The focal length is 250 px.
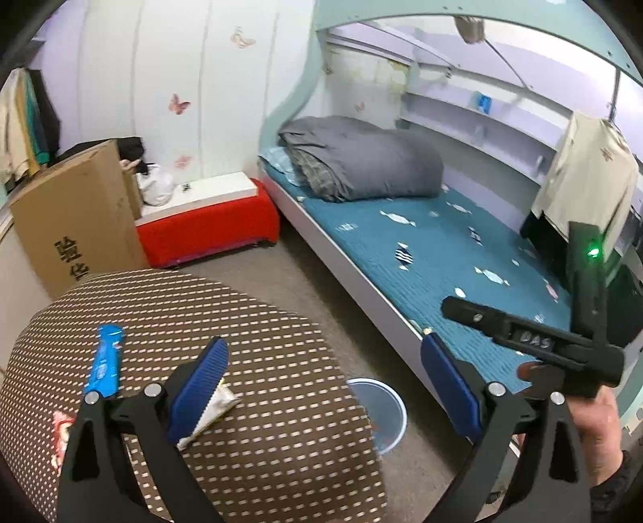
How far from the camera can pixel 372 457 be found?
0.174 meters

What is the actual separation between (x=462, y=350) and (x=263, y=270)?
1.084 metres

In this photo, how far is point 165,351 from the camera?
8.93 inches

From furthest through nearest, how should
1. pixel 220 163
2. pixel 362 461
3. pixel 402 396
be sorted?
pixel 220 163, pixel 402 396, pixel 362 461

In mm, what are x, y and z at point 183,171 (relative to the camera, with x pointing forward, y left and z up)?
(1236, 846, 587)

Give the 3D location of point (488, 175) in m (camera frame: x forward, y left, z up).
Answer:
(1.300, -1.108, 0.625)

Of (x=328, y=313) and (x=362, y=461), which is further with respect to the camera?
(x=328, y=313)

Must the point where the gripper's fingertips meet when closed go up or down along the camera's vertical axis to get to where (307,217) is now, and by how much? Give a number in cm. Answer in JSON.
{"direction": "up", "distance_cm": 26.2}

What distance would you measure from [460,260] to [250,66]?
1.493 metres

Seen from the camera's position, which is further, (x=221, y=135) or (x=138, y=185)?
(x=221, y=135)

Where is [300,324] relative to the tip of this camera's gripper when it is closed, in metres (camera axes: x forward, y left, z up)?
(0.152, 0.026, -0.030)

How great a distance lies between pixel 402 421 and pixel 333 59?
1.909m

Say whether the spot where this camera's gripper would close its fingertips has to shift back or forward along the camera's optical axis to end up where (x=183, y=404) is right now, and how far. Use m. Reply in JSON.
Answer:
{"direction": "back", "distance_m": 0.066}

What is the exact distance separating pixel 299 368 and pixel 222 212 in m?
1.135

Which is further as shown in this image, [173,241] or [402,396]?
[173,241]

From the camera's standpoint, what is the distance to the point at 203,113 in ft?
3.547

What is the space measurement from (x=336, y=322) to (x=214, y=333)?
3.077ft

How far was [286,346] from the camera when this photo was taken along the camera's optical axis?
25.8 centimetres

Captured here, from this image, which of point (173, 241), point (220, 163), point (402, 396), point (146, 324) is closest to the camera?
point (146, 324)

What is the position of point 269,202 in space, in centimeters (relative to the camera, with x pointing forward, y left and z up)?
(130.7, 29.6, 36.5)

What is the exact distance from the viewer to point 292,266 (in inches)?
55.77

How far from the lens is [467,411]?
6.3 centimetres

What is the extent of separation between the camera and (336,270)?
976 millimetres

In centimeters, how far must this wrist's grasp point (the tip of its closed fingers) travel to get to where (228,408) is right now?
13.3

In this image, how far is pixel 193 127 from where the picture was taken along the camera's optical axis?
3.614 ft

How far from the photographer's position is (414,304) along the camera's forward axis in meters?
0.707

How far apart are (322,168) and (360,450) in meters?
1.061
